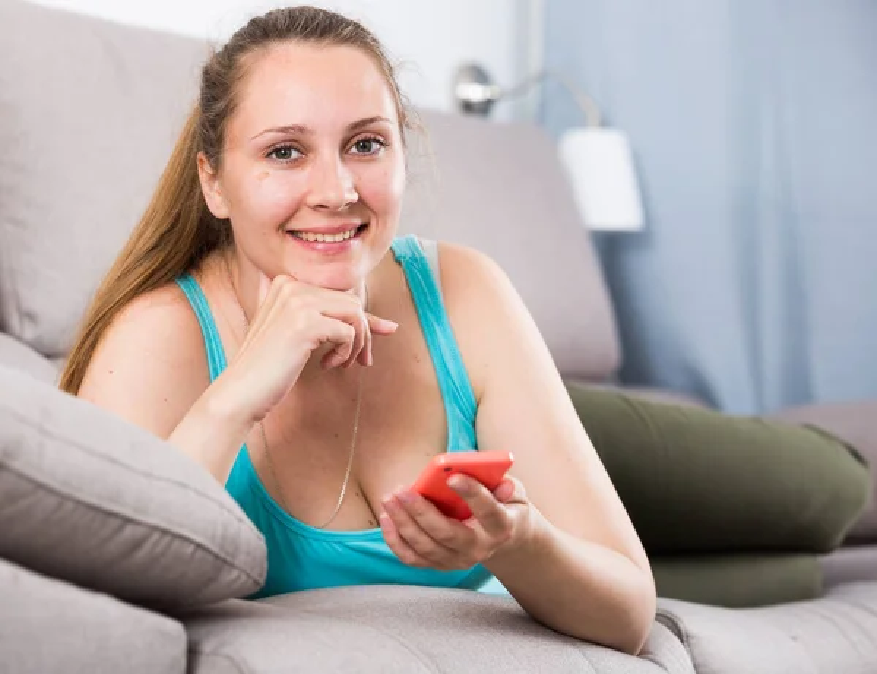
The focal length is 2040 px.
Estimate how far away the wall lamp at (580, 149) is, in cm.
306.4
